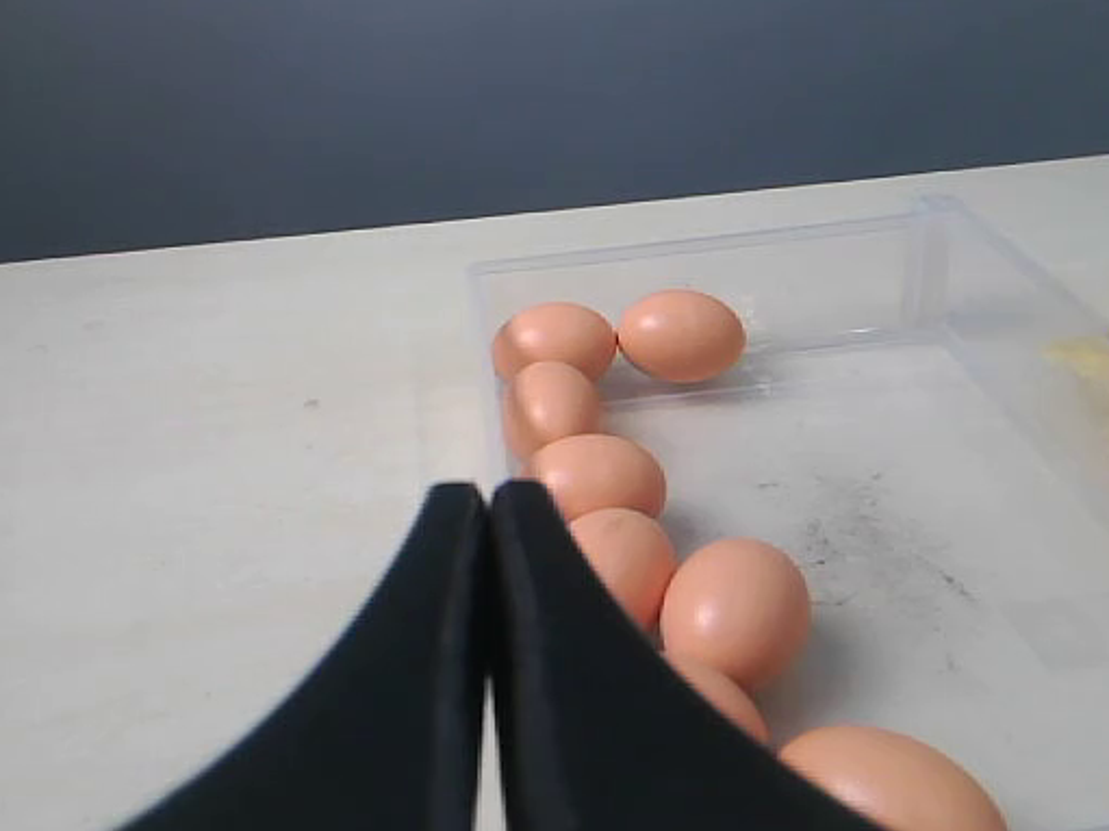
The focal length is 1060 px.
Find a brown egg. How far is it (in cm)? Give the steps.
Pixel: (734, 615)
Edge pixels: (674, 579), (807, 638)
Apparent size = √((807 - 674)² + (638 - 579)²) = 145 px
True size ≈ 4.3 cm
Depth = focal length × true size / apparent size = 1060 × 4.3 / 145 = 31.4 cm
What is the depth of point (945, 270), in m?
0.51
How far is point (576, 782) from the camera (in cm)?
6.5
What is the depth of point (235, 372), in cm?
54.4
